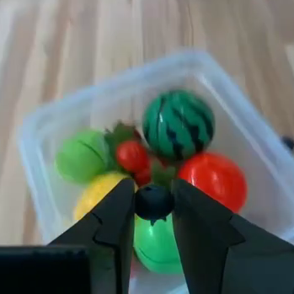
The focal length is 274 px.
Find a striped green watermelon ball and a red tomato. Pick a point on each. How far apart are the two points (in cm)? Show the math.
Striped green watermelon ball: pixel (179, 125), depth ≈ 21.2 cm
Red tomato: pixel (212, 180), depth ≈ 20.1 cm
Gap across the image ≈ 4.8 cm
Depth gap = 21.2 - 20.1 = 1.1 cm
Total distance = √(gap across the image² + depth gap²) = √(4.8² + 1.1²) = 4.9 cm
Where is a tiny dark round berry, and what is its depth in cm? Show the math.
Position in the image: (154, 201)
Opposite edges: (154, 185), (154, 221)
Apparent size = 221 - 185 = 36 px
Physical size ≈ 1.4 cm
Distance from the camera = focal length × physical size / apparent size = 274 × 1.4 / 36 = 10.7 cm
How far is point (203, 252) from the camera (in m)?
0.069
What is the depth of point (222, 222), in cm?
6.9
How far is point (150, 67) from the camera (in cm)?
32.0
